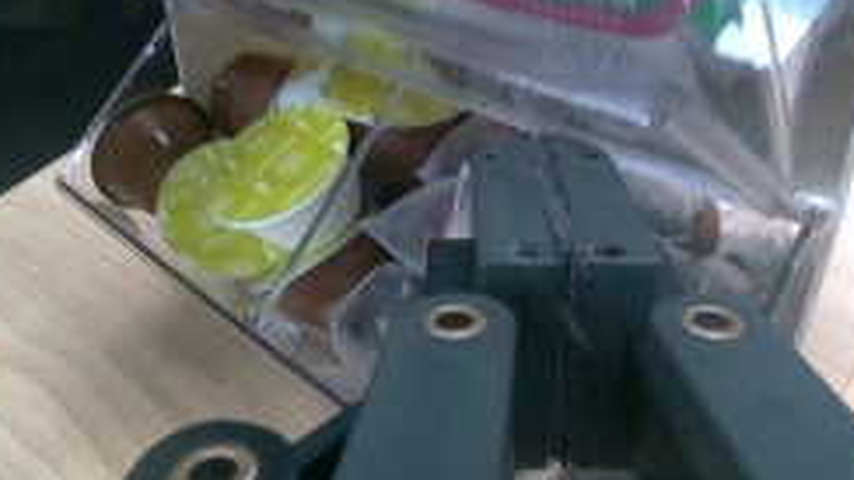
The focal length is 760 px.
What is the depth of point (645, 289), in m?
0.08
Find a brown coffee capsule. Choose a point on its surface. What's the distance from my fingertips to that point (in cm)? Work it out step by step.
Where the fingertips would meet: pixel (531, 197), depth ≈ 11.2 cm
Brown coffee capsule: pixel (155, 127), depth ≈ 30.1 cm
Forward = object depth − fingertip depth = 30.1 − 11.2 = 18.9 cm
Right of the fingertips ≈ -13.4 cm
Down from the fingertips ≈ -1.7 cm
Straight-line distance = √(forward² + right² + down²) = √(18.9² + (-13.4)² + (-1.7)²) = 23.2 cm
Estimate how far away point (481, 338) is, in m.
0.07
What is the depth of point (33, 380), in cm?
32.2
